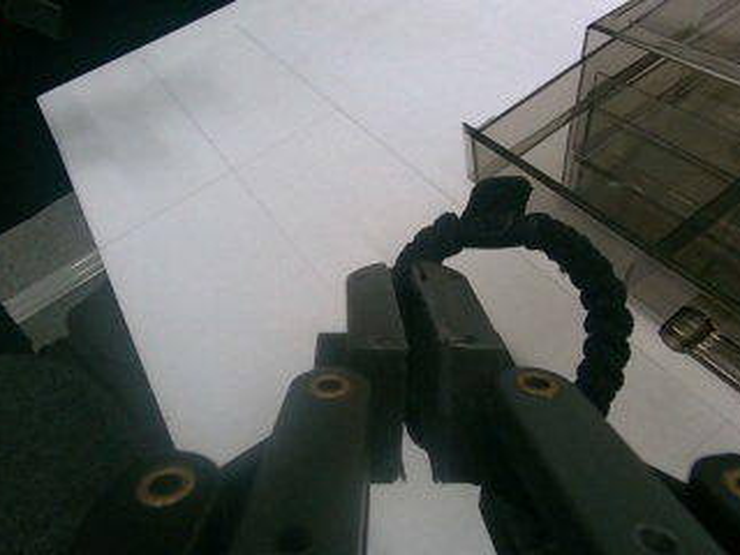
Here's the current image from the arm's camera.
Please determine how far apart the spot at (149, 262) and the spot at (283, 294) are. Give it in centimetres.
A string stretched from the spot at (149, 262) to the spot at (283, 294) would measure 10.2 centimetres.

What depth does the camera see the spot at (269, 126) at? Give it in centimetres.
From where the picture was taken, the spot at (269, 126) is about 37.9 centimetres away.

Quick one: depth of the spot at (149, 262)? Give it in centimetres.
Along the camera's viewing axis, the spot at (149, 262) is 32.0 centimetres out.

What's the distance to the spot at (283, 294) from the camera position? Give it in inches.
The spot at (283, 294) lies at roughly 11.2 inches from the camera.

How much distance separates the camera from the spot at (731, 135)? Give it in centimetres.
The estimated depth of the spot at (731, 135) from the camera is 18.2 centimetres.

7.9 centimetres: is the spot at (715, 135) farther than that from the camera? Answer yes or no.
yes

